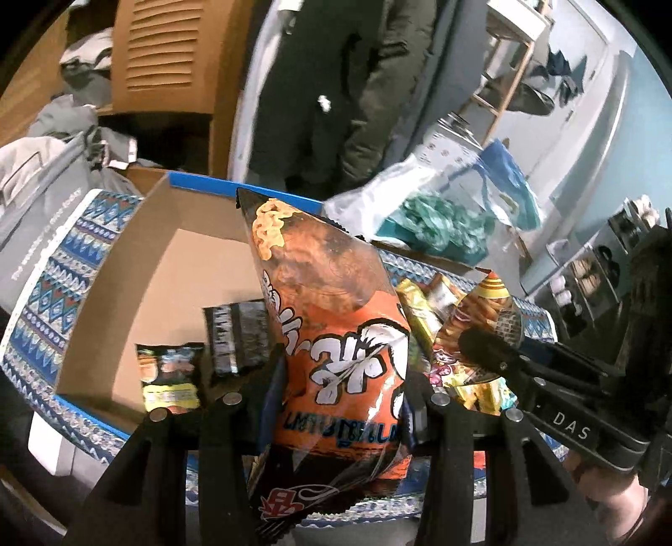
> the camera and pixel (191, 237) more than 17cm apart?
Yes
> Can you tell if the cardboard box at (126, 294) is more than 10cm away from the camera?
Yes
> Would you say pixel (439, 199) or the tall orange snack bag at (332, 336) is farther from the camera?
Pixel (439, 199)
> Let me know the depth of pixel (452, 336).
15.5cm
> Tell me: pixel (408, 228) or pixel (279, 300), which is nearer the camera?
Pixel (279, 300)
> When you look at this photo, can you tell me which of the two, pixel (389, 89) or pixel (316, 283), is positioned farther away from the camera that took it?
Pixel (389, 89)
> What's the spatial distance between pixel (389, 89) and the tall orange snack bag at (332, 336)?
50.5cm
